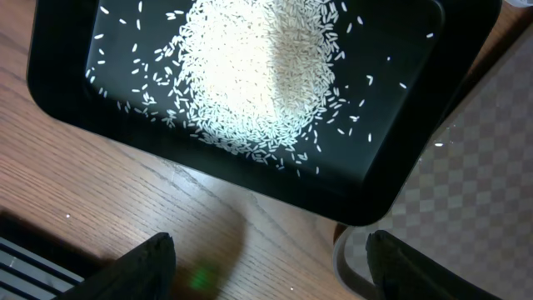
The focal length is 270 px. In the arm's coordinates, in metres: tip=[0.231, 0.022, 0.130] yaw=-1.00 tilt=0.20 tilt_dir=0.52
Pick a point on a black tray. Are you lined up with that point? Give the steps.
Black tray: pixel (351, 192)
Where the gripper would land: (266, 149)
Error right in the picture ≈ 0.076 m
Error up in the picture ≈ -0.038 m
Picture right, in the arm's axes = (cos(yaw), sin(yaw)) = (cos(-1.00), sin(-1.00)) = (0.540, -0.841)
Picture up, in the arm's axes = (-sin(yaw), cos(yaw)) = (0.841, 0.540)
Move = error right × picture right + error up × picture up = 0.076 × (0.540, -0.841) + (-0.038) × (0.841, 0.540) = (0.009, -0.084) m
New position = tip + move = (0.231, 0.022) + (0.009, -0.084) = (0.240, -0.062) m
Distance to move = √(0.009² + (-0.084)²) = 0.084 m
Lined up (within 0.02 m)? 0.084 ≥ 0.02, so no
